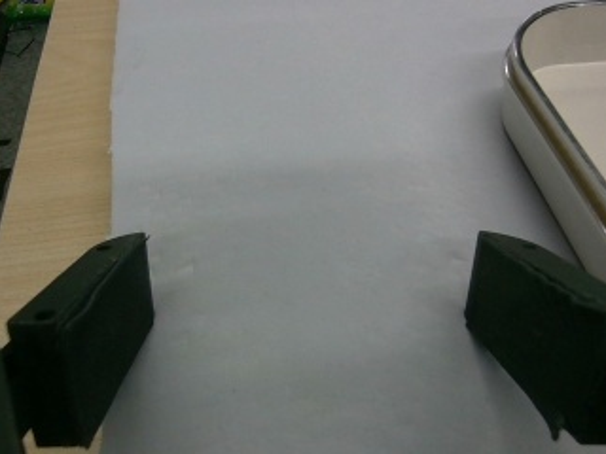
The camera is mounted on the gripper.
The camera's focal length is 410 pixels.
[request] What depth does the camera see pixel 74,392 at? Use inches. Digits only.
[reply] 2.4
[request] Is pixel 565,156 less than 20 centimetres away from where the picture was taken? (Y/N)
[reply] Y
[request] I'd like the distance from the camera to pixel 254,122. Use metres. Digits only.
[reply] 0.143
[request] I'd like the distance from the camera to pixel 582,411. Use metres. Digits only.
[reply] 0.065
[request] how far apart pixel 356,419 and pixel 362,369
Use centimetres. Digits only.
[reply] 1.1
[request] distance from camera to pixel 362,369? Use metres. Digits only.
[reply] 0.100
